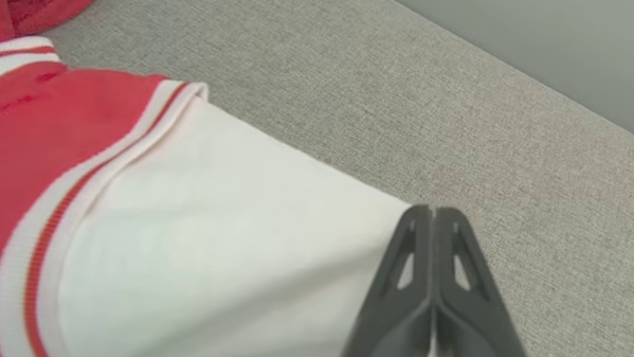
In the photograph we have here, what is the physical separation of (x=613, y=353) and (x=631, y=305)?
0.031 metres

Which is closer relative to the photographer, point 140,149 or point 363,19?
point 140,149

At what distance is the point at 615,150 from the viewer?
314 millimetres

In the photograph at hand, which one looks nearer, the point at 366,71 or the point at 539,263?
the point at 539,263

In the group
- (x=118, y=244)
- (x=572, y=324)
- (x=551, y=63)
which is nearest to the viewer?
(x=118, y=244)

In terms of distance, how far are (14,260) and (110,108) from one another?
0.154ft

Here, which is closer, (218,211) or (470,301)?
(470,301)

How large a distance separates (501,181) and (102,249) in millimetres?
217

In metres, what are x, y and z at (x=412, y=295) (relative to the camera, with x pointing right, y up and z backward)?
(0.015, -0.018, -0.078)

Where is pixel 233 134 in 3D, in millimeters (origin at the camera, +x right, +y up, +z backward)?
(-22, 12, -145)

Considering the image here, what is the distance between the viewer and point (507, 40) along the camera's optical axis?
20.46 inches

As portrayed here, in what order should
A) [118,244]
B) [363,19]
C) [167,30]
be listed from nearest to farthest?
[118,244], [167,30], [363,19]

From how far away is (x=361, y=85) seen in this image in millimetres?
304

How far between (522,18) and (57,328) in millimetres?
486

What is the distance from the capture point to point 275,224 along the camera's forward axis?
0.126 m

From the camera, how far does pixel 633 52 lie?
0.438 metres

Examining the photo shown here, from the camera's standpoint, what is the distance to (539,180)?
0.287 meters

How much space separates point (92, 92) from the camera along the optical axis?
164 mm

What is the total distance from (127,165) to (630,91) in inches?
19.40

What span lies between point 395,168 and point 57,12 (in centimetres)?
19.0

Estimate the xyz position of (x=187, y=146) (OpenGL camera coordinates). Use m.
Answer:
(-0.032, 0.008, -0.141)

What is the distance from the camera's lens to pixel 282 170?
13.6 centimetres

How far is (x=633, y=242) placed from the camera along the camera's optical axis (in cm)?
27.4
